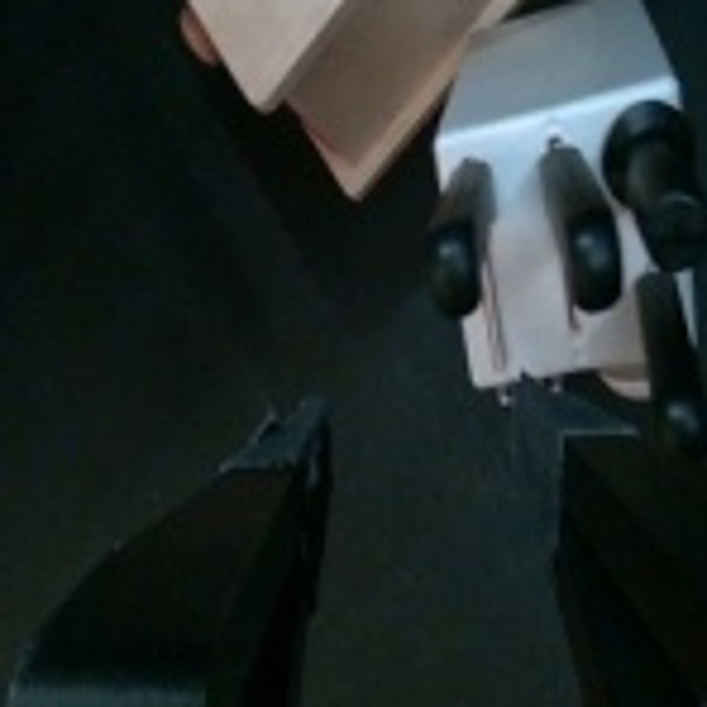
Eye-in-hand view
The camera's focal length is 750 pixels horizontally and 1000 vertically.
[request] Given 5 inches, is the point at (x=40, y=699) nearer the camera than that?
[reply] yes
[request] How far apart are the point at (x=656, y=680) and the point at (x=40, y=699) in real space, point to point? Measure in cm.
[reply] 8.3 centimeters
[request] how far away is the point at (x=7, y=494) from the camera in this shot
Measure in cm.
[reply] 43.0 centimeters
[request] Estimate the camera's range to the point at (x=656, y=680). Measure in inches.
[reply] 4.3 inches
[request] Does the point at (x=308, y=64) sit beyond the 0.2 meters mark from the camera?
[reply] yes
